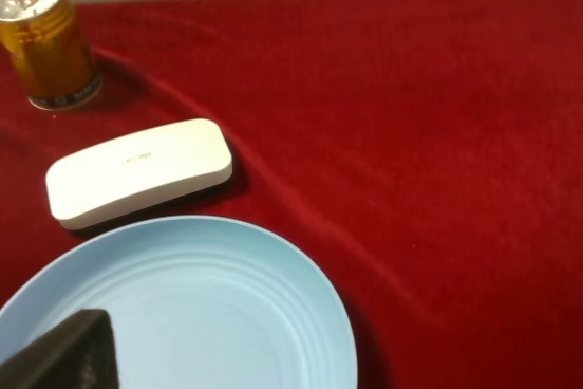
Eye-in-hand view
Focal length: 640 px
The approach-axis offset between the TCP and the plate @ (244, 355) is 23 cm.
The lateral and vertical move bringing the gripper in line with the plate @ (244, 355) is 5 cm to the left and 17 cm down.
